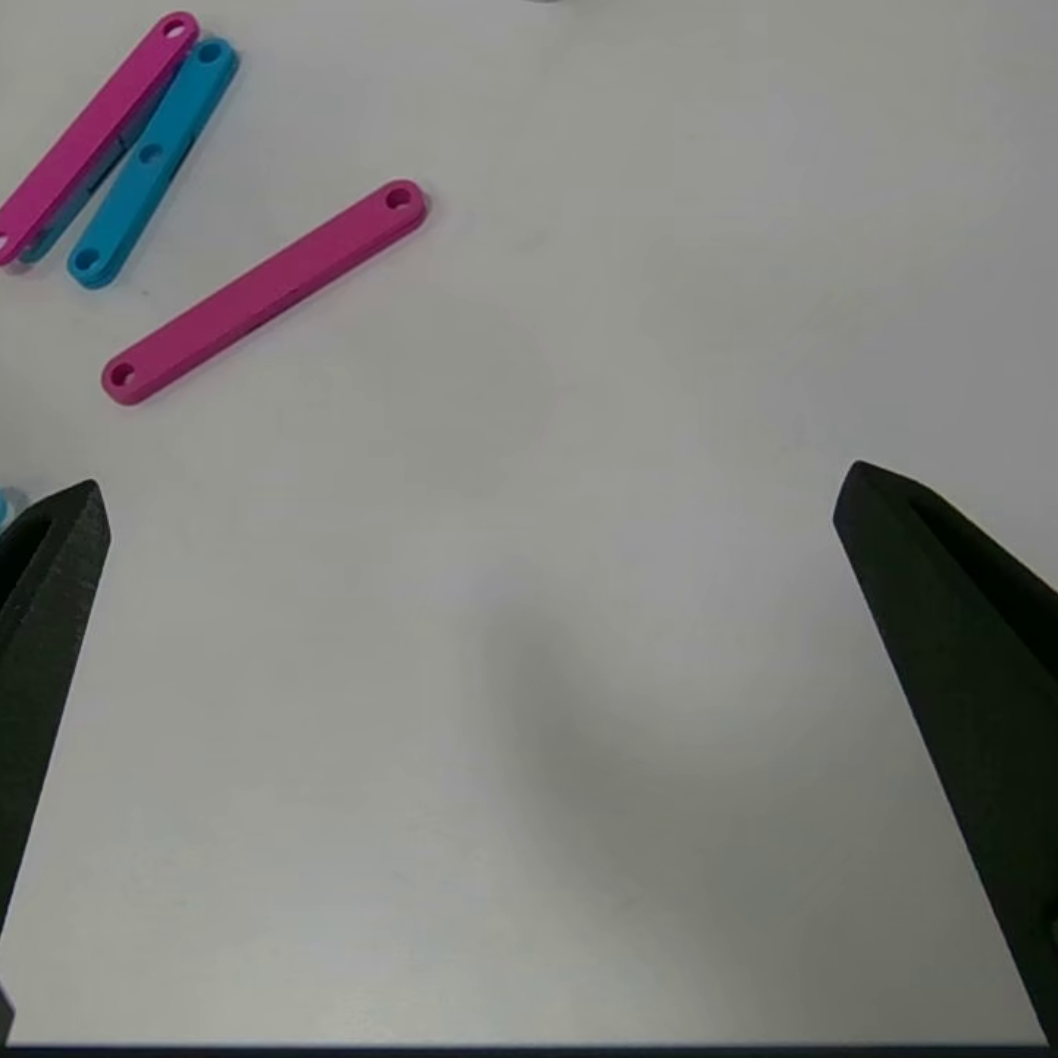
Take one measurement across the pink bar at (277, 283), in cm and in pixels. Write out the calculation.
Physical size ≈ 12.7 cm
Endpoints: (107, 391), (422, 193)
Apparent size = sqrt((422 - 107)^2 + (391 - 193)^2) = 372 px
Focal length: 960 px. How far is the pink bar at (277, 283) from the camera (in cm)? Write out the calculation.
Distance = focal length * physical size / apparent size = 960 * 12.7 / 372 = 32.8 cm
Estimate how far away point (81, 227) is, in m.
0.366
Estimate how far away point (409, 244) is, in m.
0.330
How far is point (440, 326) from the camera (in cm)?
31.4
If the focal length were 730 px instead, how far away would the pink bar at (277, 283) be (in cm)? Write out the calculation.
Distance = focal length * physical size / apparent size = 730 * 12.7 / 372 = 24.9 cm
